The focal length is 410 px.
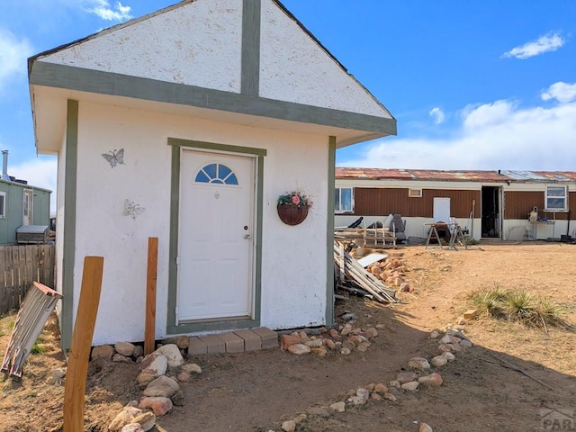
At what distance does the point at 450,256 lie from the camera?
1237 cm

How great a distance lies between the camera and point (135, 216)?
4.72 m

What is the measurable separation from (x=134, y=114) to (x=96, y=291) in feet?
8.78

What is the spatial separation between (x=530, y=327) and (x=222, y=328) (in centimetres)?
435

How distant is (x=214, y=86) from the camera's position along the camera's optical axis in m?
4.71

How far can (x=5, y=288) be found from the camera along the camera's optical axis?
294 inches

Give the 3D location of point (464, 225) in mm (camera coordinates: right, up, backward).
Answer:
(7955, -425, -18641)

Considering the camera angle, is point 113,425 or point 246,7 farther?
point 246,7

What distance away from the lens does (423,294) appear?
8.70m

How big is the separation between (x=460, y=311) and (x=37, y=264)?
7.79 m

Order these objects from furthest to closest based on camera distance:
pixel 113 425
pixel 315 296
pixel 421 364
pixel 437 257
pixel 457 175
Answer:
1. pixel 457 175
2. pixel 437 257
3. pixel 315 296
4. pixel 421 364
5. pixel 113 425

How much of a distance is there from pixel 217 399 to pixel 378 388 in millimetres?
1507

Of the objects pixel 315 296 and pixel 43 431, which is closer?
pixel 43 431

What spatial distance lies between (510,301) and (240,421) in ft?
15.9

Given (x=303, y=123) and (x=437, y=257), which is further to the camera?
(x=437, y=257)

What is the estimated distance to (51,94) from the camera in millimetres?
4211

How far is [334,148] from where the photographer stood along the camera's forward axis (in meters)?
5.91

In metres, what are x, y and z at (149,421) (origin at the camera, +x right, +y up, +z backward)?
(-1.04, -1.55, -3.12)

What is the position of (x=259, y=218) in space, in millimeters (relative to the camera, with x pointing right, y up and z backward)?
(-369, -29, -5391)

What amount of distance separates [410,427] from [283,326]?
8.13ft

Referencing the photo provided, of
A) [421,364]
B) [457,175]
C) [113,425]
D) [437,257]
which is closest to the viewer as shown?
[113,425]

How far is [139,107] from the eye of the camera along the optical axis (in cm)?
466

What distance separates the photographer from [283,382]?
13.9 feet
